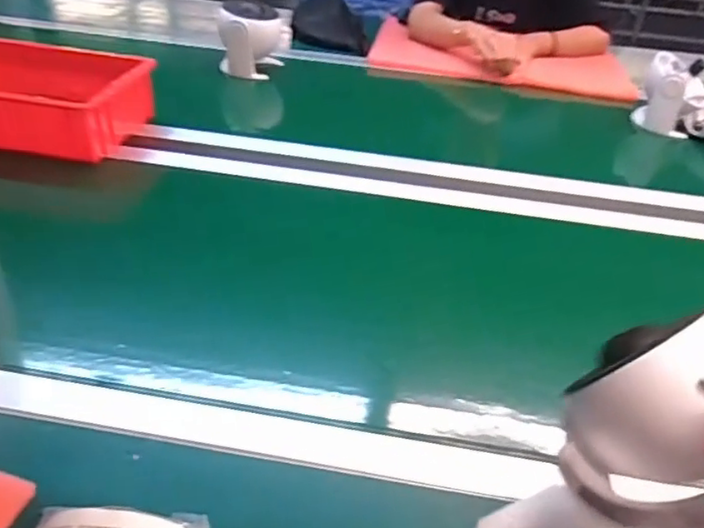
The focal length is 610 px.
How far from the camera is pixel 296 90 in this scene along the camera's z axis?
1262 millimetres

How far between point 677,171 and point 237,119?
832mm

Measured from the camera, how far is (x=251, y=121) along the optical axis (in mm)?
1268

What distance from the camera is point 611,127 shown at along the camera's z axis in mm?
1132

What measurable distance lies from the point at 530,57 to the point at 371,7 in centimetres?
123.9

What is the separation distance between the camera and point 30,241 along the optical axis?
41.62 inches

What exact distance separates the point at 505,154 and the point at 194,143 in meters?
0.63

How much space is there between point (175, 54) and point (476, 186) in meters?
0.68

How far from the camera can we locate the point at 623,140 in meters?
1.12

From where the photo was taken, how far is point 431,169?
0.92 metres

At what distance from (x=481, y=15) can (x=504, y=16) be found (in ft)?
0.17

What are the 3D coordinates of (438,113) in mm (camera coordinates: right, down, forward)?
(176, -303, 1263)

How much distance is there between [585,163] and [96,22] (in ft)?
3.59

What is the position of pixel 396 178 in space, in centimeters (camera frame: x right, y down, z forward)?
(6.5, -12.4, 90.6)

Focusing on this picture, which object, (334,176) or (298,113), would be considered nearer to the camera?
(334,176)

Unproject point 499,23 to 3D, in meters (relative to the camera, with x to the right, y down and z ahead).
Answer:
(0.343, -0.556, 1.460)

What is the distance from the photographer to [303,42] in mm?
1354

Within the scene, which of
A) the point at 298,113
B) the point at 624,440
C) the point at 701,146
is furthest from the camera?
the point at 298,113

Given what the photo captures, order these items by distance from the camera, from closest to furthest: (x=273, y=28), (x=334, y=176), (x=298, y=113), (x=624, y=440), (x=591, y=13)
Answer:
1. (x=624, y=440)
2. (x=334, y=176)
3. (x=273, y=28)
4. (x=298, y=113)
5. (x=591, y=13)

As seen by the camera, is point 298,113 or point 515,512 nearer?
point 515,512

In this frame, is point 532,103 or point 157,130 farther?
point 532,103

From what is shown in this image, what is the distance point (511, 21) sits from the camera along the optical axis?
1447mm

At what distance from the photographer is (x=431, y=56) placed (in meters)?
1.26
